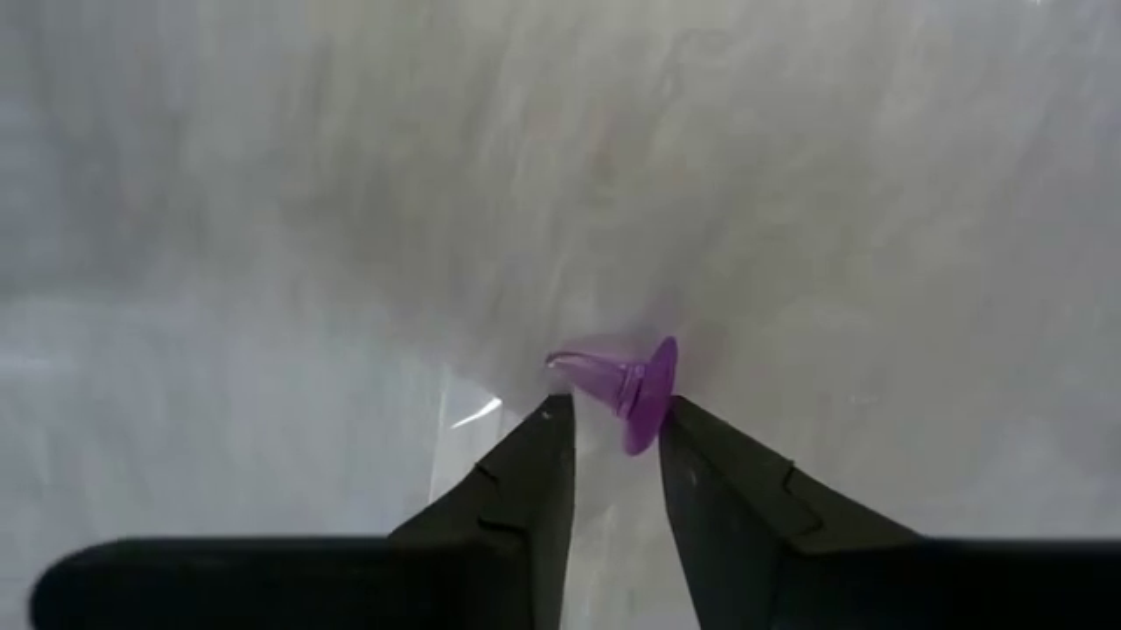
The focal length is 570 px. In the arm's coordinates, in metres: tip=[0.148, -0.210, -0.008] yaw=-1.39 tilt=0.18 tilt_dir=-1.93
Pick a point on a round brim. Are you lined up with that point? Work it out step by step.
Round brim: at (638, 434)
Spot straight below the gripper: (617, 419)
Error right in the image ≈ 0.004 m
Error up in the image ≈ -0.005 m
Image right, in the arm's axes = (cos(yaw), sin(yaw)) = (cos(-1.39), sin(-1.39)) = (0.180, -0.984)
Image up, in the arm's axes = (-sin(yaw), cos(yaw)) = (0.984, 0.180)
Move = error right × image right + error up × image up = 0.004 × (0.180, -0.984) + (-0.005) × (0.984, 0.180) = (-0.004, -0.005) m
Goal = tip + move = (0.148, -0.210) + (-0.004, -0.005) = (0.144, -0.215) m
Distance to move = √((-0.004)² + (-0.005)²) = 0.006 m
Lined up (within 0.02 m)? 0.006 < 0.02, so yes
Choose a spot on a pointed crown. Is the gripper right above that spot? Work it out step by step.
Pointed crown: at (587, 366)
Spot straight below the gripper: (617, 419)
Error right in the image ≈ -0.006 m
Error up in the image ≈ 0.012 m
Image right, in the arm's axes = (cos(yaw), sin(yaw)) = (cos(-1.39), sin(-1.39)) = (0.180, -0.984)
Image up, in the arm's axes = (-sin(yaw), cos(yaw)) = (0.984, 0.180)
Move = error right × image right + error up × image up = -0.006 × (0.180, -0.984) + 0.012 × (0.984, 0.180) = (0.011, 0.008) m
Goal = tip + move = (0.148, -0.210) + (0.011, 0.008) = (0.159, -0.202) m
Distance to move = √(0.011² + 0.008²) = 0.014 m
Lined up (within 0.02 m)? 0.014 < 0.02, so yes
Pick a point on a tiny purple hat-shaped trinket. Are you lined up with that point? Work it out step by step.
Tiny purple hat-shaped trinket: at (640, 380)
Spot straight below the gripper: (617, 419)
Error right in the image ≈ 0.004 m
Error up in the image ≈ 0.008 m
Image right, in the arm's axes = (cos(yaw), sin(yaw)) = (cos(-1.39), sin(-1.39)) = (0.180, -0.984)
Image up, in the arm's axes = (-sin(yaw), cos(yaw)) = (0.984, 0.180)
Move = error right × image right + error up × image up = 0.004 × (0.180, -0.984) + 0.008 × (0.984, 0.180) = (0.009, -0.002) m
Goal = tip + move = (0.148, -0.210) + (0.009, -0.002) = (0.157, -0.212) m
Distance to move = √(0.009² + (-0.002)²) = 0.009 m
Lined up (within 0.02 m)? 0.009 < 0.02, so yes
